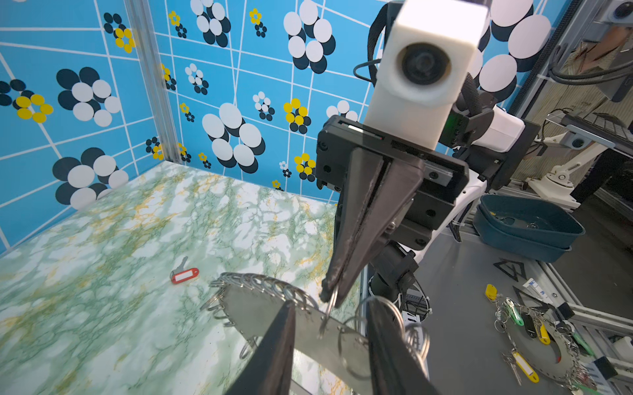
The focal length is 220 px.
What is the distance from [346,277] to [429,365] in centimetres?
44.6

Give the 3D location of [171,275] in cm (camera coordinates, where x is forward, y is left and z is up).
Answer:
(45.4, 32.7, -17.7)

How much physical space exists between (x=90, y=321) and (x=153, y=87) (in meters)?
0.590

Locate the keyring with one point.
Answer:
[270,307]

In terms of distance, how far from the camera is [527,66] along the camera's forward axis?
51.8 centimetres

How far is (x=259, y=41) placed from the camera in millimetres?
590

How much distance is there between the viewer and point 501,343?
0.463 meters

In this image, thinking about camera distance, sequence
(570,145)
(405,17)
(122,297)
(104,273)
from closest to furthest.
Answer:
(405,17) < (122,297) < (104,273) < (570,145)

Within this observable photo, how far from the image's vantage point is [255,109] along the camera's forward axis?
0.689 m

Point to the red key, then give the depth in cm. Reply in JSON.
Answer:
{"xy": [185, 275], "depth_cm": 46.0}

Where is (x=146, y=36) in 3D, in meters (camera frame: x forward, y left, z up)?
(0.605, 0.506, 0.377)

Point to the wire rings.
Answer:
[264, 283]

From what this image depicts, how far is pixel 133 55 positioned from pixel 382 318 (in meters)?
0.857

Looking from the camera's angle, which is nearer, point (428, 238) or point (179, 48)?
point (428, 238)

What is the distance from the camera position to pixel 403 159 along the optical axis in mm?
136

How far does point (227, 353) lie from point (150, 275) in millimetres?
229

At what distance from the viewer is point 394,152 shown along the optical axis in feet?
0.454

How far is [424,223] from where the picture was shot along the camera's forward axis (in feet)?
0.528

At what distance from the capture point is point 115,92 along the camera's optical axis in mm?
589

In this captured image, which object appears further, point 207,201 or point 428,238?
point 207,201
